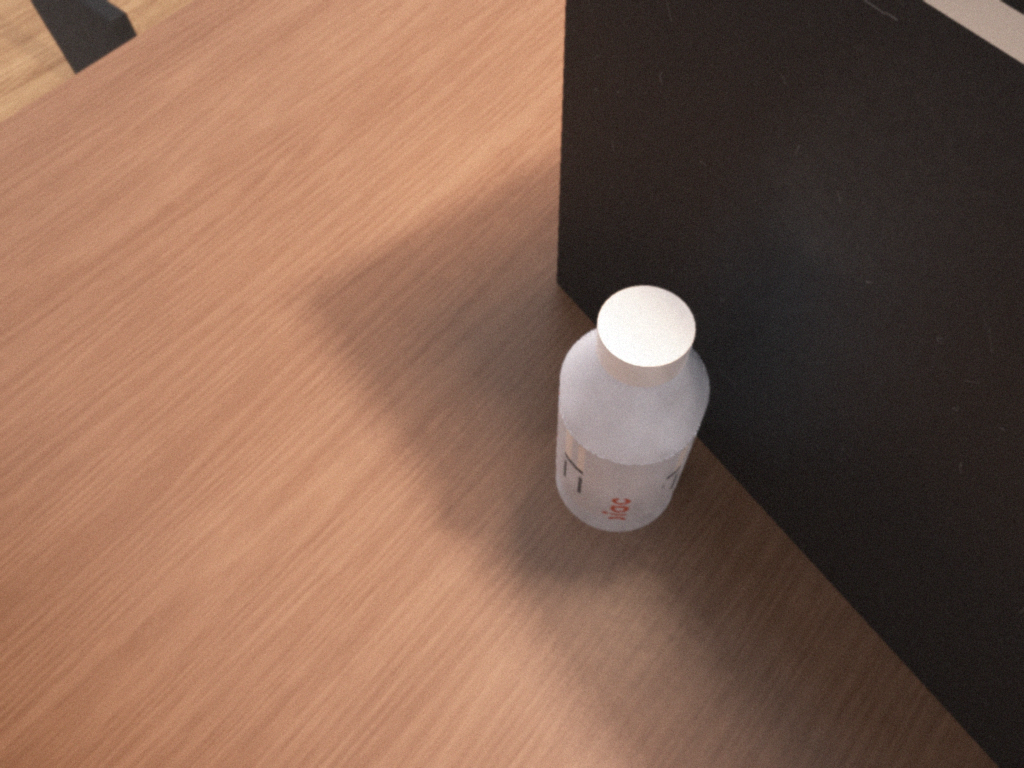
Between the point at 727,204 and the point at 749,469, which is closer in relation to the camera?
the point at 727,204

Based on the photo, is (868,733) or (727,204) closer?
(727,204)

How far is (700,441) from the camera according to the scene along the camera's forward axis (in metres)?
0.355

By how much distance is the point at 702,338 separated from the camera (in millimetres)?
305

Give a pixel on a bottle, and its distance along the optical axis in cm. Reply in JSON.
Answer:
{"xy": [629, 410], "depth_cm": 25.6}

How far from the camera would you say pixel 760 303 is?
0.261 meters

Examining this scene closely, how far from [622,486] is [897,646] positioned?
0.124 metres

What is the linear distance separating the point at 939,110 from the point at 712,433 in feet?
0.620

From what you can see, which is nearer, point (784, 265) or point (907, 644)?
point (784, 265)

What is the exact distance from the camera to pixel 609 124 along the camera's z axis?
0.923 feet

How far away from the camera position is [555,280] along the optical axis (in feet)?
1.317

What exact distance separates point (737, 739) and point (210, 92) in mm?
450

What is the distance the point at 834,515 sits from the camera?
0.954ft

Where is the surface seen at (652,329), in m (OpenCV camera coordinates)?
(0.044, -0.017, 0.244)

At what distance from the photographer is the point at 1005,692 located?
0.258 metres

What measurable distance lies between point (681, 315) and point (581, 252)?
0.118 meters

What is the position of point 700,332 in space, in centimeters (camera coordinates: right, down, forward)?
(7.3, -2.0, 30.4)

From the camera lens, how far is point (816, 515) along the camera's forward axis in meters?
0.302
